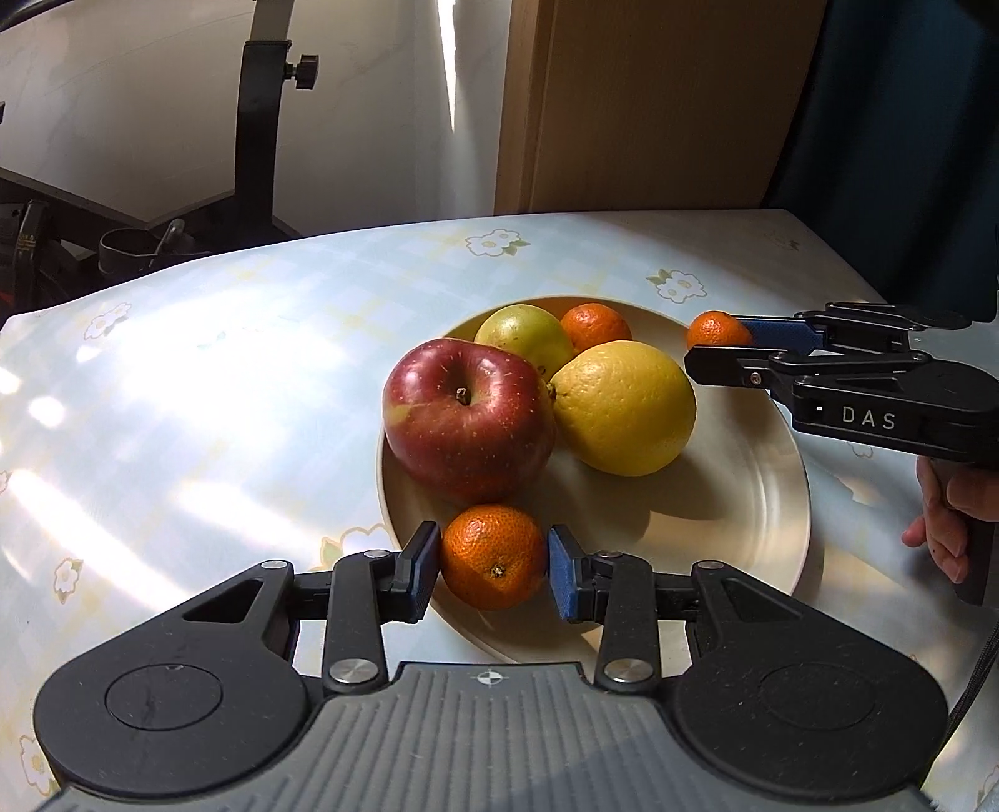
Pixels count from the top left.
Operator: Swinging the camera right or left would put the beige plate seen at (730, 500) closer to the centre of view. Which is it?
Robot: right
Operator: If a scanner read this picture from top to bottom, which of the tangerine seen at (494, 551) or the red apple would get scanned last?
Robot: the tangerine
